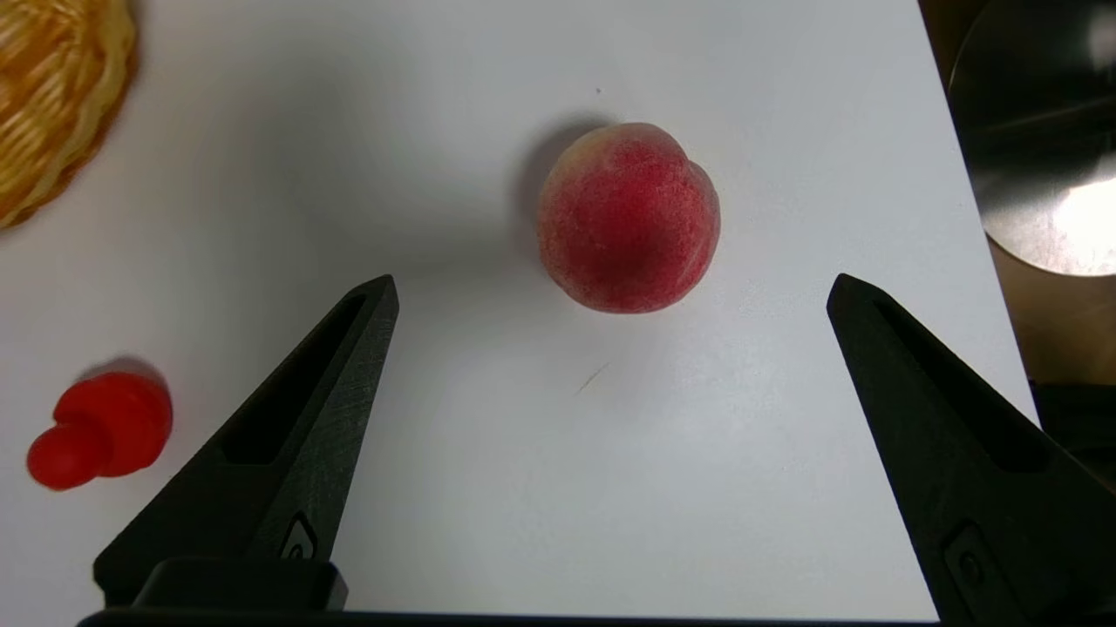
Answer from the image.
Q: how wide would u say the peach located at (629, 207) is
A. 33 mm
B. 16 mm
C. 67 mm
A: C
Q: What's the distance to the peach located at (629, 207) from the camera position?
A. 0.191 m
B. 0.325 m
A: A
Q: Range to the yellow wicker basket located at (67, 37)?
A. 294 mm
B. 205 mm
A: B
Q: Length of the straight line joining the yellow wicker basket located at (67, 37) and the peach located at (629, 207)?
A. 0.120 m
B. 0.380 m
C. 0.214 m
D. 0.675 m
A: C
